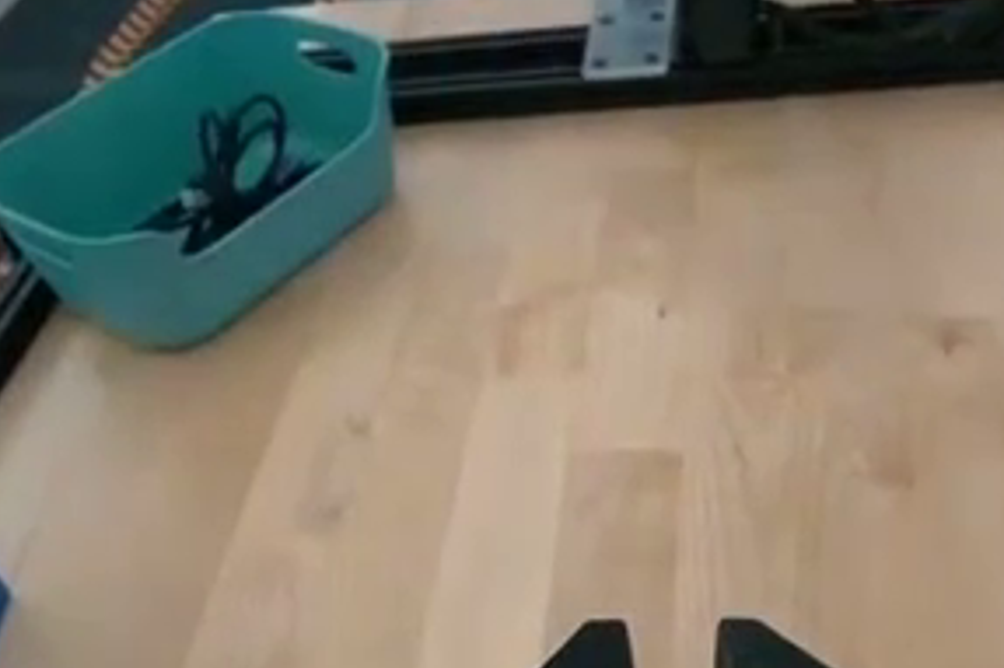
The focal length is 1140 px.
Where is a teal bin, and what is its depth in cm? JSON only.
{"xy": [106, 155], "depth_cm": 62.0}
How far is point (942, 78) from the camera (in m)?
0.637
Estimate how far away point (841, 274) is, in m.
0.537
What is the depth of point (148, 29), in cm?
286.3
